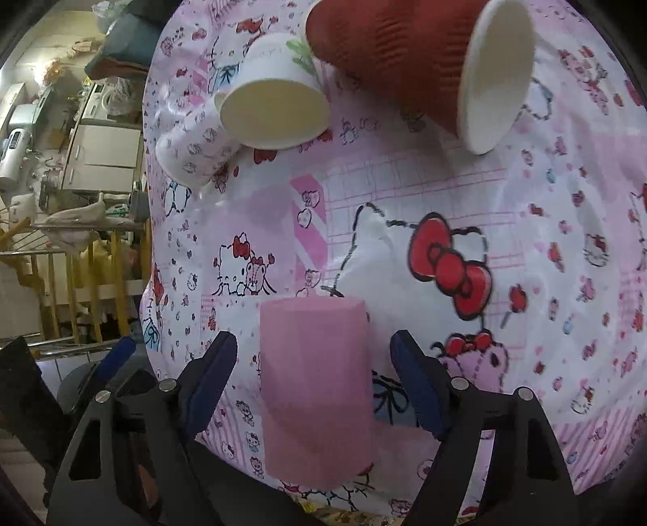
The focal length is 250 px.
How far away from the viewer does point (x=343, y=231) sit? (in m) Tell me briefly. The camera is 0.155 m from point (x=343, y=231).
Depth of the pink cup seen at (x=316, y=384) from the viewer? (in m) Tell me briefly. It's about 0.100 m away.
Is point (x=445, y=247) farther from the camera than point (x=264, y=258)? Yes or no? No
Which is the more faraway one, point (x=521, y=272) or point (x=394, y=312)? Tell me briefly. Point (x=394, y=312) is deeper.
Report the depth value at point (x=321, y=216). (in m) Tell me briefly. Estimated at 0.164 m.
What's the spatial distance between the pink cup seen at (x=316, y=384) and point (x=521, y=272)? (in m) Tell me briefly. I get 0.113 m.
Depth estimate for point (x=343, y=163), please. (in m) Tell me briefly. It's roughly 0.153 m from the lens.
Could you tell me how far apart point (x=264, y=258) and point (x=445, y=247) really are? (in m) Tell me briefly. About 0.132 m apart.
